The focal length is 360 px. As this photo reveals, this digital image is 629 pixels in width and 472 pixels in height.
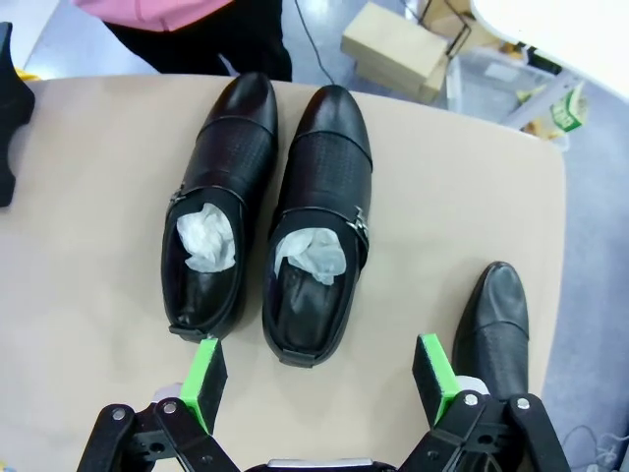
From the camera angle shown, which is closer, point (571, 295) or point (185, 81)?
point (185, 81)

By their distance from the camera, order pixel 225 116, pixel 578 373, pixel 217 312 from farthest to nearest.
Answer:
1. pixel 578 373
2. pixel 225 116
3. pixel 217 312

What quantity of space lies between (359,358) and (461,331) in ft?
0.360

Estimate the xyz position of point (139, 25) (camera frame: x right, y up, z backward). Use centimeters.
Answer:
(-28.0, 34.8, -44.6)

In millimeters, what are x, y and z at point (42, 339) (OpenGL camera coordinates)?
(-342, -122, -345)

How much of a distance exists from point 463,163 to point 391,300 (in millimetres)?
173

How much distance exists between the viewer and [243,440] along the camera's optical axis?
0.340 m

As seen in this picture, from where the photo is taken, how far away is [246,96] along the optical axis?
335 millimetres

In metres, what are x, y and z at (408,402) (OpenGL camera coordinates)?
(0.100, -0.171, -0.347)

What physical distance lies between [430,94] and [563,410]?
145.1cm

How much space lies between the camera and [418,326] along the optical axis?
13.97 inches

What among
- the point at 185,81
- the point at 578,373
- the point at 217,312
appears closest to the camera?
the point at 217,312

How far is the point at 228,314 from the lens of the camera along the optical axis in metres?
0.277

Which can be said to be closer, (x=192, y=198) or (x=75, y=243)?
(x=192, y=198)

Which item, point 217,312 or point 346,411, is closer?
point 217,312

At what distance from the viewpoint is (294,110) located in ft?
1.226

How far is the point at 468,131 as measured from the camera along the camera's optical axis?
0.377 m

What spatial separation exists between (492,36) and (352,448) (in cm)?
151.7

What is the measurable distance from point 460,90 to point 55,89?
129.1 cm

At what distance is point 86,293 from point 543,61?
181.7 cm

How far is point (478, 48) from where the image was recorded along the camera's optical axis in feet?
3.972

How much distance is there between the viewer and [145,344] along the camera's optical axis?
348mm

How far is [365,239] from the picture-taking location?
286 millimetres
